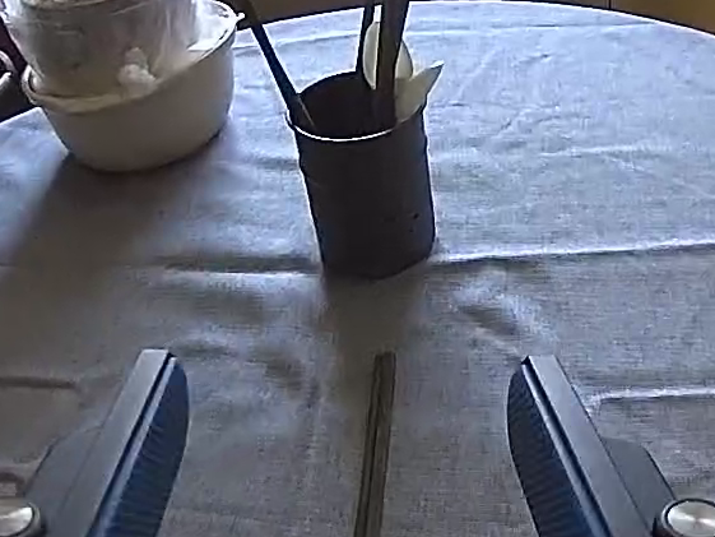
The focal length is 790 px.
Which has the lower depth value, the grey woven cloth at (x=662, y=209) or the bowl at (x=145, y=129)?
the grey woven cloth
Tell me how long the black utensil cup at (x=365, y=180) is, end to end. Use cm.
approx. 13 cm
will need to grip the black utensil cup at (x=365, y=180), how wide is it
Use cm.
approx. 7 cm
